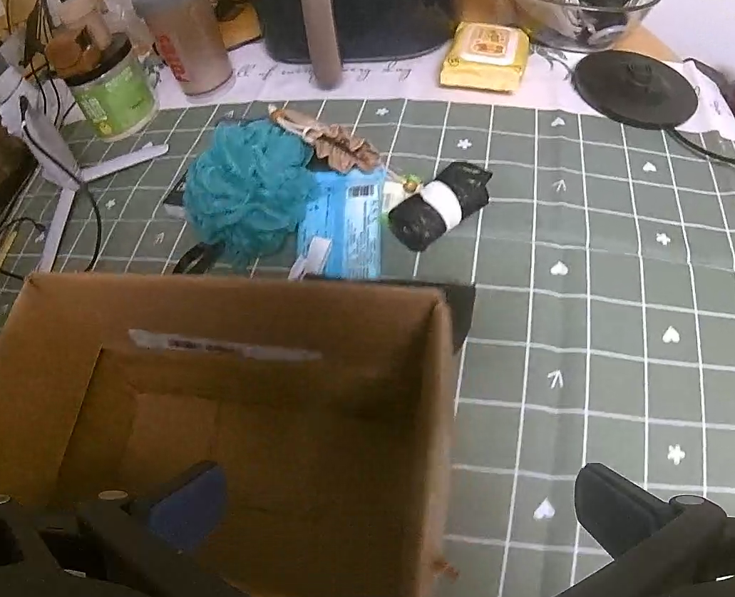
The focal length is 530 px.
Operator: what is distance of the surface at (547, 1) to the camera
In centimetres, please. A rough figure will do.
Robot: 52 cm.
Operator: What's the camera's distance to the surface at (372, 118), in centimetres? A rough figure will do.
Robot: 57 cm.
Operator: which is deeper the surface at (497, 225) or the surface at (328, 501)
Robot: The surface at (497, 225).
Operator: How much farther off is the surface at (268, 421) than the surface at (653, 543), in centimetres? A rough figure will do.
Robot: 32 cm.
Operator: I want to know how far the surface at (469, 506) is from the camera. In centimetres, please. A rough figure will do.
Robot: 34 cm.
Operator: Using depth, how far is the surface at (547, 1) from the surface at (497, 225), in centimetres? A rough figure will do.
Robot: 29 cm.
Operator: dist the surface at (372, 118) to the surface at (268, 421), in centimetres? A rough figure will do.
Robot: 35 cm.
